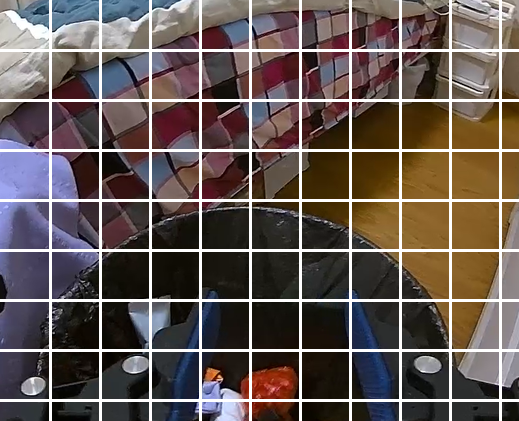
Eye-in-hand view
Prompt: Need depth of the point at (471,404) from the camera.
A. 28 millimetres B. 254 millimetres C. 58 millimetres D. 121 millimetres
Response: C. 58 millimetres

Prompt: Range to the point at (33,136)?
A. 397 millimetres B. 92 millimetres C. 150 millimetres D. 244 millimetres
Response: A. 397 millimetres

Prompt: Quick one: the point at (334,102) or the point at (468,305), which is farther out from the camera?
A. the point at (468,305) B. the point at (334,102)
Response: B. the point at (334,102)

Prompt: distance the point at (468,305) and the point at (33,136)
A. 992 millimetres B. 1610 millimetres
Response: A. 992 millimetres

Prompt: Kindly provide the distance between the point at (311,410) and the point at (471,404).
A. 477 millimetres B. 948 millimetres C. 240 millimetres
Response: C. 240 millimetres

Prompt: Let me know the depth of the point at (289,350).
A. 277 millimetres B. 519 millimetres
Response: A. 277 millimetres

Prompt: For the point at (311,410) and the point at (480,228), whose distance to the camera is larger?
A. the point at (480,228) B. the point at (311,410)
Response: A. the point at (480,228)

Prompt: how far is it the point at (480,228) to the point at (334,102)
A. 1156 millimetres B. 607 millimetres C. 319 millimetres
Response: B. 607 millimetres

